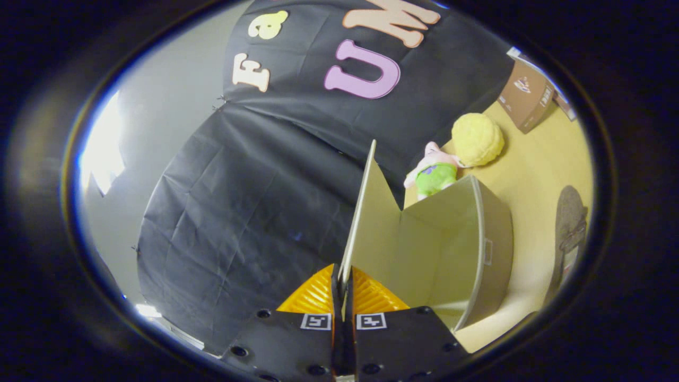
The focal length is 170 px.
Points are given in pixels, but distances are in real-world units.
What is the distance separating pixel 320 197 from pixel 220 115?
3.231 feet

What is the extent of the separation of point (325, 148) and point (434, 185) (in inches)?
24.88

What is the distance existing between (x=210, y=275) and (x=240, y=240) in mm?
312

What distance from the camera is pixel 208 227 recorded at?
26.80 inches

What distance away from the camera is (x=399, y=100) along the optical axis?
0.612m

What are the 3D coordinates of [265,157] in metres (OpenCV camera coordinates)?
(-0.422, -0.246, 0.845)

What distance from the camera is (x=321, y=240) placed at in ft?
2.632

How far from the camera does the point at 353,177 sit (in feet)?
3.006

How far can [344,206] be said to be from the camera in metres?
0.876

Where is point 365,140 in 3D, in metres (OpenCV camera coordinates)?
(0.112, -0.345, 0.859)

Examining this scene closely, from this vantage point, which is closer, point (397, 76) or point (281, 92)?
point (397, 76)

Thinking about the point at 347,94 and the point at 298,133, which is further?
the point at 298,133

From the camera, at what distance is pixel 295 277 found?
71.5cm

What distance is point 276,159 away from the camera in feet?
2.800

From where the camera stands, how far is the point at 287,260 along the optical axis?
2.408 ft

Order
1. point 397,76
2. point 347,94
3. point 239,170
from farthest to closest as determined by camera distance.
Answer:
point 239,170, point 347,94, point 397,76

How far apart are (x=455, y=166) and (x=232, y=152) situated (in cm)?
105.9

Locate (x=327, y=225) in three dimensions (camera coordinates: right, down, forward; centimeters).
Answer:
(-8.3, 15.2, 83.0)

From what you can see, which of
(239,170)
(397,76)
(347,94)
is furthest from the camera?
(239,170)

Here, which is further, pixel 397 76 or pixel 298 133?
pixel 298 133

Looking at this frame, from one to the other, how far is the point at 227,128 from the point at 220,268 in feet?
3.089

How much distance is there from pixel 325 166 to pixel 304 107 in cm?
39.8

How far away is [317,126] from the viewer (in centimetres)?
85.2
